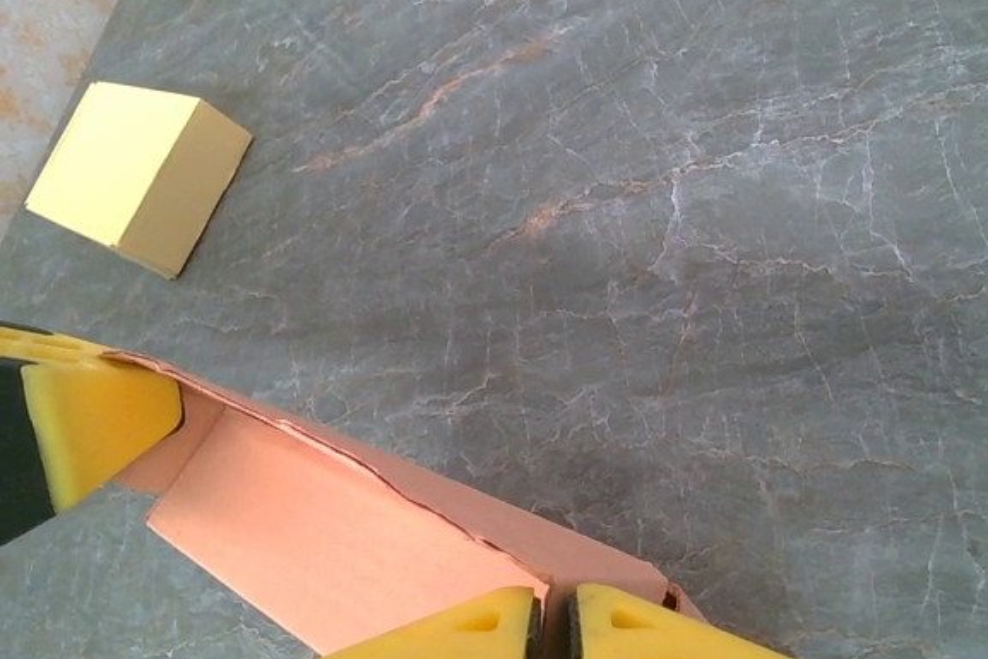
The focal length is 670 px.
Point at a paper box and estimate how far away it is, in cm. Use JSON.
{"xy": [139, 170], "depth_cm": 39.5}
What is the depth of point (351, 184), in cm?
36.4
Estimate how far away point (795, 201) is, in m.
0.241
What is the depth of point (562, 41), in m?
0.322
